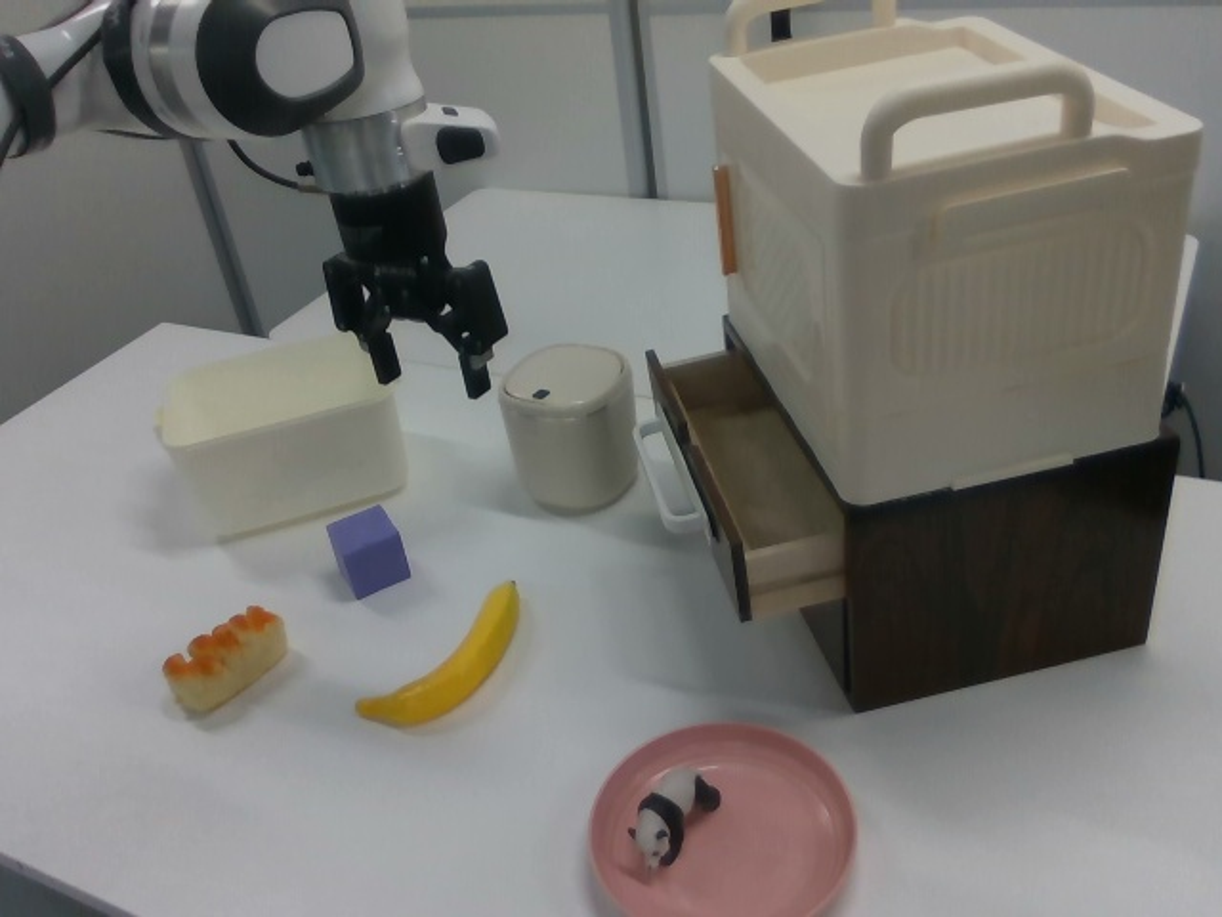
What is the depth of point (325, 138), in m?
0.765
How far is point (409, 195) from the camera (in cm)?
79.6
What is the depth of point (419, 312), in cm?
84.1
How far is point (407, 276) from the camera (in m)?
0.837
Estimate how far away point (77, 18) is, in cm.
71.2
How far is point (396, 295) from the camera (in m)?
0.853
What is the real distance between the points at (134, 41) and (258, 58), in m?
0.086
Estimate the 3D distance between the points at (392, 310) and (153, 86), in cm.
23.4
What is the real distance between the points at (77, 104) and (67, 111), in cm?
0.9
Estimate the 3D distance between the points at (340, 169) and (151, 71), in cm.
13.2
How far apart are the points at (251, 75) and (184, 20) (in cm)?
4.8
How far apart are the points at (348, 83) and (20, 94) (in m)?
0.188
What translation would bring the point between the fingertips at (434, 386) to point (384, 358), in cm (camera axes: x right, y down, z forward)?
-4.1, -2.3, 1.2
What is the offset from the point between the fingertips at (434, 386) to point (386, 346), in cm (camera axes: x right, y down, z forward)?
-3.9, -3.2, 1.2
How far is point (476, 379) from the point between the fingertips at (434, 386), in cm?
5.4
